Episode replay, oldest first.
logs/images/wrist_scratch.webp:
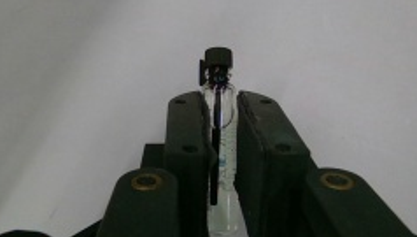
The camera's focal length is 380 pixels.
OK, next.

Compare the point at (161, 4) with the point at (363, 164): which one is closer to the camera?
Of the point at (161, 4) and the point at (363, 164), the one in front from the camera's view is the point at (363, 164).
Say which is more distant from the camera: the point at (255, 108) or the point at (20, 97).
Out of the point at (255, 108) and the point at (20, 97), the one further from the camera is the point at (20, 97).
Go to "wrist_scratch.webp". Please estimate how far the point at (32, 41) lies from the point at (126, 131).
The distance from the point at (32, 41) to the point at (126, 131) is 56 millimeters.
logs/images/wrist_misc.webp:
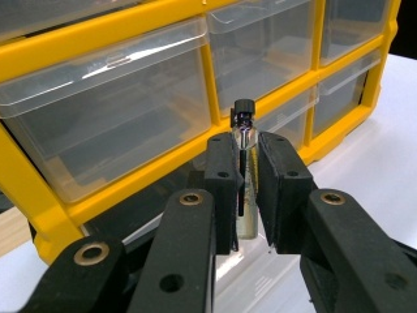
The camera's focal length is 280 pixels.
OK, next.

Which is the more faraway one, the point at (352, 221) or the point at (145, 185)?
In terms of distance to the camera, between the point at (352, 221) and the point at (145, 185) the larger belongs to the point at (145, 185).
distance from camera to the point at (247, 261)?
The picture puts the point at (247, 261) at a depth of 254 millimeters.
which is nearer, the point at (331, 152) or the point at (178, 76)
Of the point at (331, 152) and the point at (178, 76), nearest the camera position is the point at (178, 76).
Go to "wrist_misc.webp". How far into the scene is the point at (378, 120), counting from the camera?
The distance from the camera to the point at (378, 120) is 379 millimeters.
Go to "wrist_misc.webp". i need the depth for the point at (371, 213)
The z-distance from the camera to the point at (371, 213) is 273 millimeters.
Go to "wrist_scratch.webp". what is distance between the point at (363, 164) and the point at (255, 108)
A straight line from the point at (363, 164) to the point at (255, 108) would be 57 millimeters long.
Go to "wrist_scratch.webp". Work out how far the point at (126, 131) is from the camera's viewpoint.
The point at (126, 131) is at a depth of 135 millimeters.
